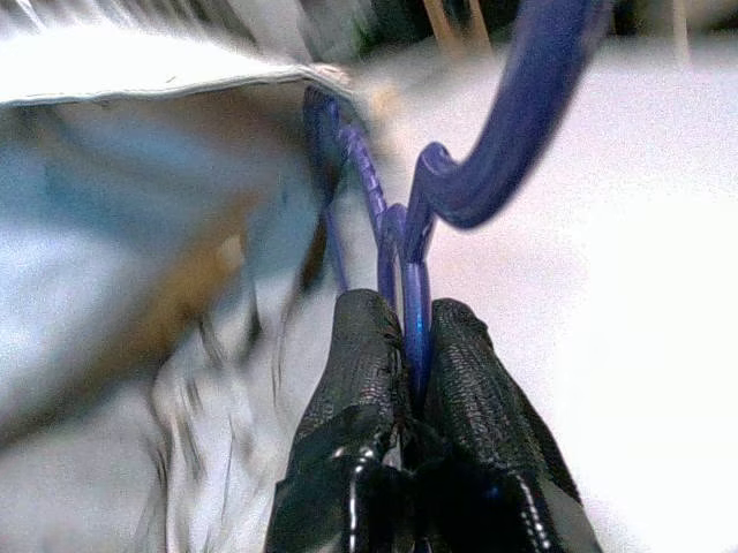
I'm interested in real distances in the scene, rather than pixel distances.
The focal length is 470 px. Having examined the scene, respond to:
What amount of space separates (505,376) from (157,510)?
0.264m

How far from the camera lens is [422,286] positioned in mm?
87

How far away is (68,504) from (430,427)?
30.8 centimetres

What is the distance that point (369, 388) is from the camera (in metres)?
0.064

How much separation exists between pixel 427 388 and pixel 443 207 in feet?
0.094

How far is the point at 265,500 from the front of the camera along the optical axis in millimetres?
233

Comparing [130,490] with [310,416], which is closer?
[310,416]

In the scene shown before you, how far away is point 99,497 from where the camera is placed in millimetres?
280

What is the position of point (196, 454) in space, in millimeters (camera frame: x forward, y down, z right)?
(277, 107, -101)

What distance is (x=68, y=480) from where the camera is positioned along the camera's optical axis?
290 mm

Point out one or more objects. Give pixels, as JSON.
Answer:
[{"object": "blue wire hanger", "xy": [507, 128]}]

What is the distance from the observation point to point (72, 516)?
276mm

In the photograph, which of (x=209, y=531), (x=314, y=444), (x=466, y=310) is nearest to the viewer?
(x=314, y=444)

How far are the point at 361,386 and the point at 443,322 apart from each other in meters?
0.021

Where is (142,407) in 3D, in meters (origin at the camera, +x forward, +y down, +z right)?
(0.315, 0.089, -0.151)

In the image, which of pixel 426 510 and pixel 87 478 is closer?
pixel 426 510

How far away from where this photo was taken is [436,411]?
67mm

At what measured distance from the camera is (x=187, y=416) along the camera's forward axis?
29.7cm
